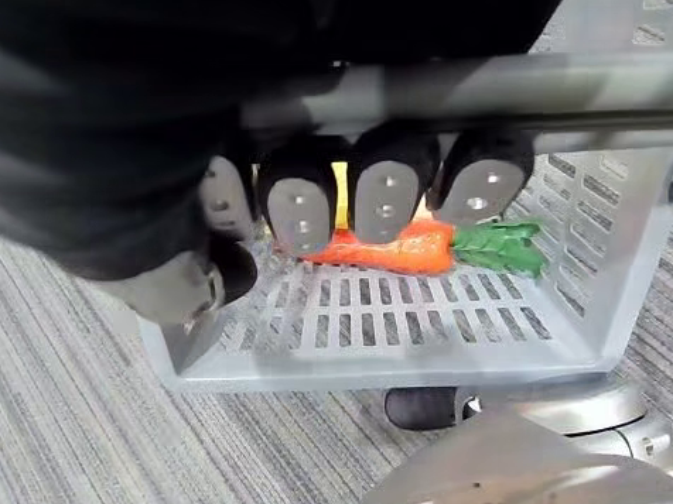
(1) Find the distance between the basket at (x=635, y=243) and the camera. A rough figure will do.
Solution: Around 9 inches.
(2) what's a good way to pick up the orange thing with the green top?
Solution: grip it gently around its thick orange middle
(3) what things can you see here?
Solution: a grey plastic basket with an orange toy-looking carrot and something yellow in it, black and grey robot fingers, and a striped grey floor.
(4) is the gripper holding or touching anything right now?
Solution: the fingers are curled over the rim of the basket, but it's hard to tell if they're actually gripping anything.
